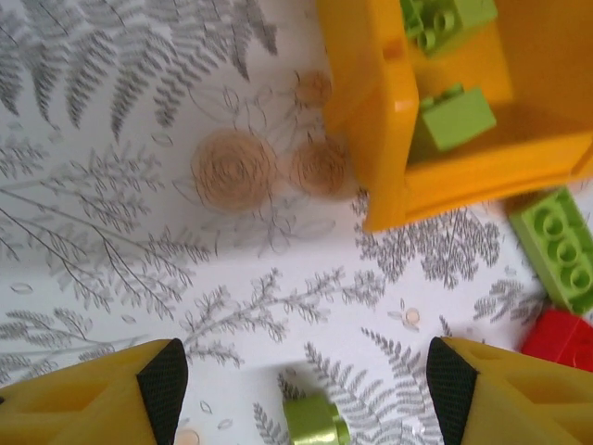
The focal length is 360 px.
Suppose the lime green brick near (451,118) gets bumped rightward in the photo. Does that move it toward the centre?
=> No
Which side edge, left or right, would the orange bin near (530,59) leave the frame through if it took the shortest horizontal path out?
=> Right
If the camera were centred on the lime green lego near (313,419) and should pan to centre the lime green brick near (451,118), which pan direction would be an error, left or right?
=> Left
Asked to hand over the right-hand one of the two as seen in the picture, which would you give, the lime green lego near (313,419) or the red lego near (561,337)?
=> The red lego
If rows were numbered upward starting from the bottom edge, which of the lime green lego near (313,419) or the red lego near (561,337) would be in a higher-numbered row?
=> The red lego
